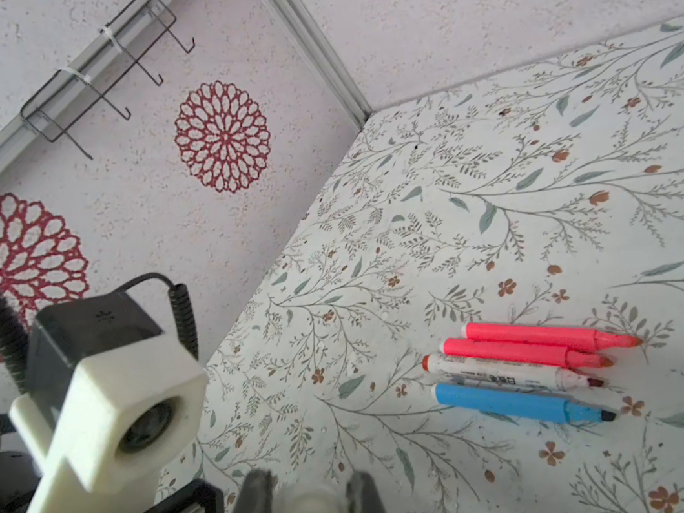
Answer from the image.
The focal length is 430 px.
> Within the frame, could more equal-width items be lined up side by side to the right of the pinkish-red pen seen at (587, 340) than to its left?
no
> Which way should the white pen seen at (527, 378) slide to reach the nearer side edge of the photo, left or right?
right
